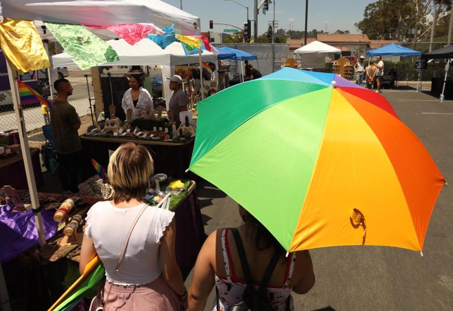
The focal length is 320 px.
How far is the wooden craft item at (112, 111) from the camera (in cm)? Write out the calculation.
Opposite edges: (112, 104), (112, 118)
Physical size ≈ 27.5 cm
Size in pixels = 118 - 104 = 14 px
Depth = focal length * physical size / size in pixels = 320 * 27.5 / 14 = 628.6 cm
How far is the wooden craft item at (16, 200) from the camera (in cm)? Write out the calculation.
Opposite edges: (5, 185), (21, 211)
Physical size ≈ 28.4 cm
Size in pixels = sqrt((21 - 5)^2 + (211 - 185)^2) = 31 px
Depth = focal length * physical size / size in pixels = 320 * 28.4 / 31 = 293.2 cm
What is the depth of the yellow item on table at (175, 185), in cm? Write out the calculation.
Opposite edges: (168, 186), (184, 183)
Physical size ≈ 17.4 cm
Size in pixels = sqrt((184 - 168)^2 + (186 - 183)^2) = 16 px
Depth = focal length * physical size / size in pixels = 320 * 17.4 / 16 = 348.0 cm
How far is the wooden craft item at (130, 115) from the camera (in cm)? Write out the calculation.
Opposite edges: (130, 108), (129, 122)
Physical size ≈ 28.4 cm
Size in pixels = sqrt((130 - 129)^2 + (122 - 108)^2) = 14 px
Depth = focal length * physical size / size in pixels = 320 * 28.4 / 14 = 649.1 cm
